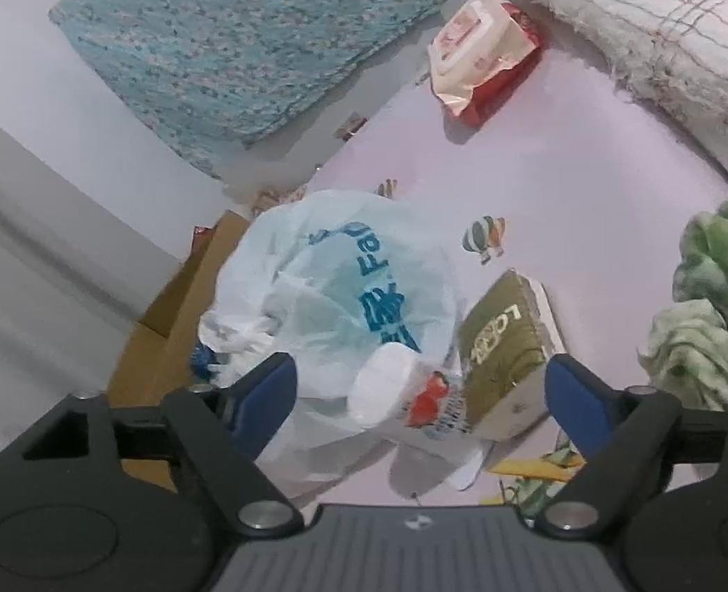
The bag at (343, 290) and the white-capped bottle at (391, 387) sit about 0.093 m from each other.
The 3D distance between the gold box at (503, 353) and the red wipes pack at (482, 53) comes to 0.321 m.
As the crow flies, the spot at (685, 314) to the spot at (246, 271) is 0.312 m.
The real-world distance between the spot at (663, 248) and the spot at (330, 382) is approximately 0.204 m.
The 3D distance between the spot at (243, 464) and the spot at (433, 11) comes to 2.041 m.
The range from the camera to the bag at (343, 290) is 0.327 m.
